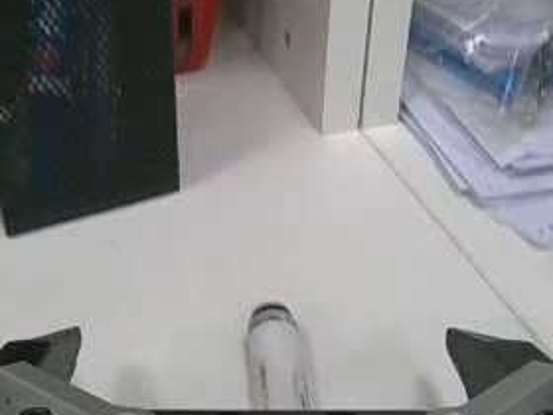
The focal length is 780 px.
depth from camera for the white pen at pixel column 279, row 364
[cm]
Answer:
22.3 cm
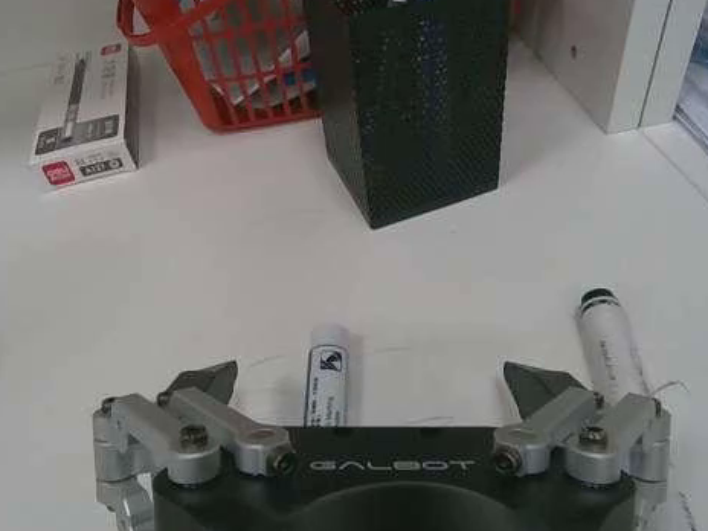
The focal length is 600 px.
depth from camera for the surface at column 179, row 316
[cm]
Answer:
27.1 cm
